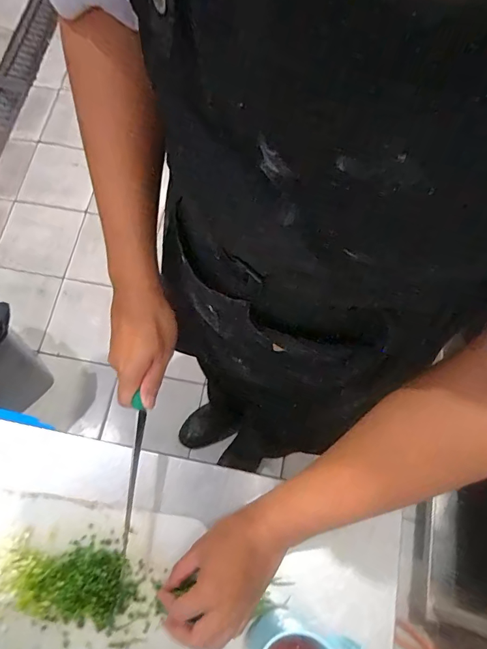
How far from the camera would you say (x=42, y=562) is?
1.459 ft

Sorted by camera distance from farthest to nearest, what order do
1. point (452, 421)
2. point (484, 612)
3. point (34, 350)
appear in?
point (34, 350) → point (484, 612) → point (452, 421)

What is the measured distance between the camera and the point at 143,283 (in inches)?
18.28

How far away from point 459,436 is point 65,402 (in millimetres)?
1250

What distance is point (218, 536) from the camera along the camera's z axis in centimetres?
42.7

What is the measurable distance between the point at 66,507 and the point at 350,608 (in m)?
0.358

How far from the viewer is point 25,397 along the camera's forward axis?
1336 mm

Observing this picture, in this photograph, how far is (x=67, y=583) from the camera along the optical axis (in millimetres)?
437

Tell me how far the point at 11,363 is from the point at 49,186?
769 millimetres

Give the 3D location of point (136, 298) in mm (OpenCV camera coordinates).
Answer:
(-119, -23, 465)

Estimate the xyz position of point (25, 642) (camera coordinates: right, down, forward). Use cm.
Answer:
(-24.7, 36.1, 41.4)

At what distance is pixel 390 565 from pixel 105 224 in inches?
19.77

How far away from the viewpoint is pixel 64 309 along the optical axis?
1510 millimetres

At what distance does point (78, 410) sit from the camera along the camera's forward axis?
1344mm

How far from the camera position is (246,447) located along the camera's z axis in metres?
1.295

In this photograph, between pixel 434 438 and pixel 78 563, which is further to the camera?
pixel 78 563

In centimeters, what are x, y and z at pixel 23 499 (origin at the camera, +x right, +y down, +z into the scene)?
(-27.4, 21.9, 48.1)

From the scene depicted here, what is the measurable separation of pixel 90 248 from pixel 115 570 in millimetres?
1415

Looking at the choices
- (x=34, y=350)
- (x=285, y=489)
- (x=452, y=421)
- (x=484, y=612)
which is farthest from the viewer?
(x=34, y=350)

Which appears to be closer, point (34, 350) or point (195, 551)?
point (195, 551)

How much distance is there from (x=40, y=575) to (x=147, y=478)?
0.536ft

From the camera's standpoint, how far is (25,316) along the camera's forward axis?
4.817 ft

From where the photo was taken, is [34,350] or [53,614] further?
[34,350]
